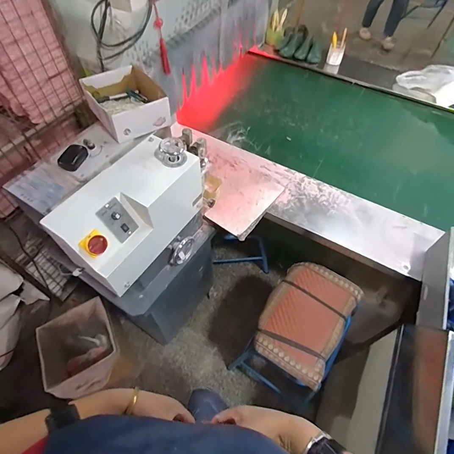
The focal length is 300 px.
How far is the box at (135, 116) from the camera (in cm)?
88.8
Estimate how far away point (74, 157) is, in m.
0.772
